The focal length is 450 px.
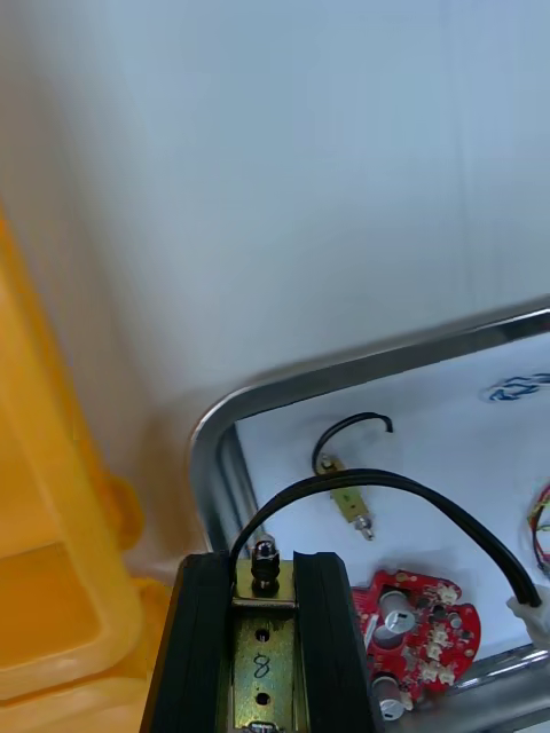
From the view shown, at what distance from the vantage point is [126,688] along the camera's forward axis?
177 millimetres

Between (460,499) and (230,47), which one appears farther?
(460,499)

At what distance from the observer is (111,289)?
20.2 cm

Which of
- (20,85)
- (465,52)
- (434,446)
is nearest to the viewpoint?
(20,85)

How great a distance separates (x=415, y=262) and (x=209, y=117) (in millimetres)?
116

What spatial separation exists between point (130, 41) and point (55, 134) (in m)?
0.048

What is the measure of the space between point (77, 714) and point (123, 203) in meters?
0.209

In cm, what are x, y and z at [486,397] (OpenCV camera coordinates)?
(12.0, 2.3, 24.1)

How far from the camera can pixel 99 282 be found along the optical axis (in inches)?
7.90

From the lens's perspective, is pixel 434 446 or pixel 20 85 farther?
pixel 434 446

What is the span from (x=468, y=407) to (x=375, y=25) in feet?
0.614

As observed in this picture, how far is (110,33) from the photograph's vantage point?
0.582 ft

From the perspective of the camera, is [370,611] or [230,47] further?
[370,611]

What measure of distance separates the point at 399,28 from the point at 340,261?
10.2cm

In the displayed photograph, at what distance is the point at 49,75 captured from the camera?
178 millimetres

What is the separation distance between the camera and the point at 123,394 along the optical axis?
0.215 meters

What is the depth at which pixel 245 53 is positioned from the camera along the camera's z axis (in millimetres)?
186

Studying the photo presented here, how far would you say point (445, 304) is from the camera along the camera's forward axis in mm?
226

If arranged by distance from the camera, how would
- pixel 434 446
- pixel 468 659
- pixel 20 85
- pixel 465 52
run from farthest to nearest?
pixel 468 659 > pixel 434 446 > pixel 465 52 > pixel 20 85

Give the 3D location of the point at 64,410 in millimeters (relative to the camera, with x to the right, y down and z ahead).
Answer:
(-66, 18, 149)

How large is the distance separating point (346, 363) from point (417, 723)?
0.805 feet

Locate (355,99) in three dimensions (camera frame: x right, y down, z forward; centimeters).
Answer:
(4.0, -11.3, 19.6)

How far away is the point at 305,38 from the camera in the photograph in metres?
0.187
